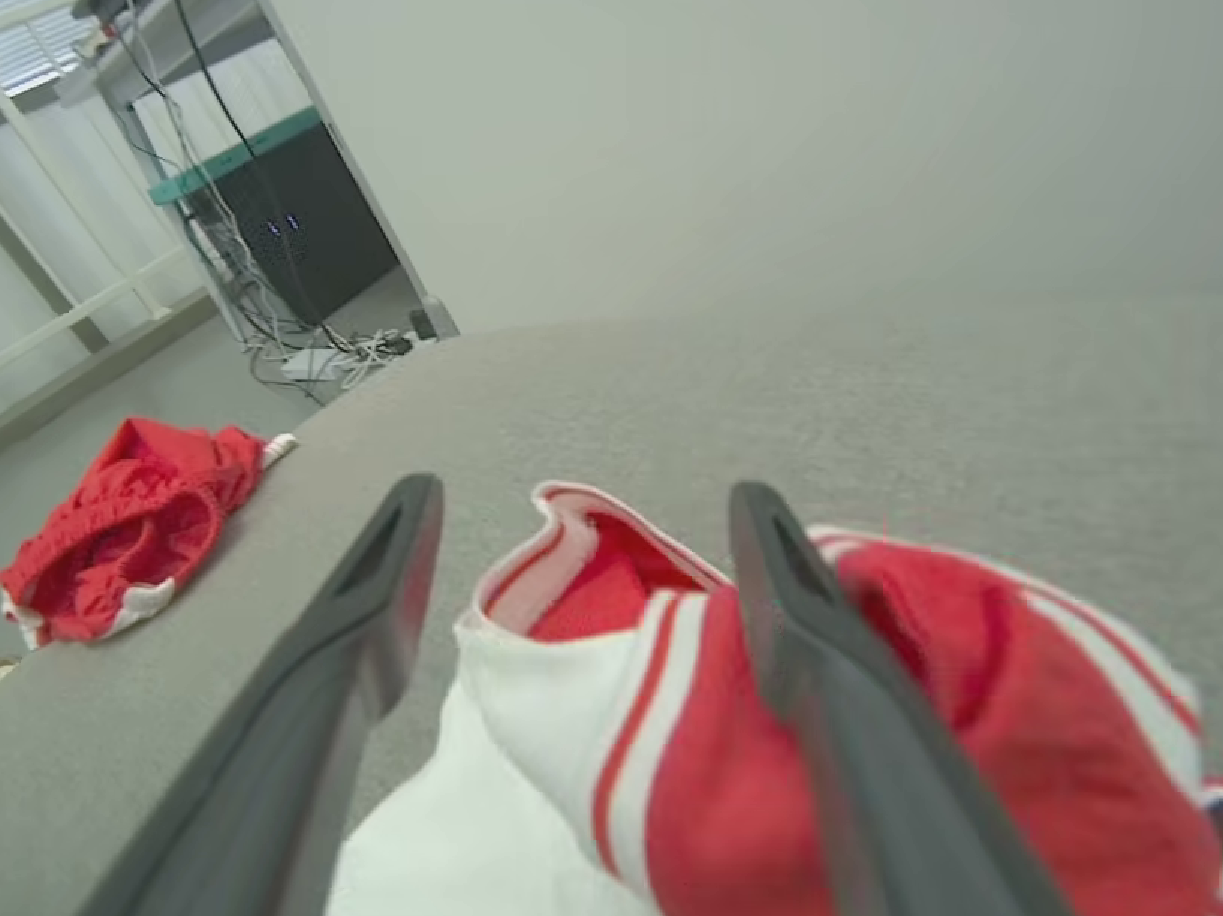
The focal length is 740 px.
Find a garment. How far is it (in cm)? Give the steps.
Location: (133, 530)
Opposite edges: (33, 649), (210, 434)
Size in the image = sqrt((210 - 33)**2 + (649 - 434)**2) = 278 px
Physical size ~ 15.3 cm
Depth = focal length * physical size / size in the image = 740 * 15.3 / 278 = 40.7 cm
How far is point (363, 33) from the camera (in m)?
0.840
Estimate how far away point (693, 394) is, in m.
0.374
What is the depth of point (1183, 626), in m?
0.179
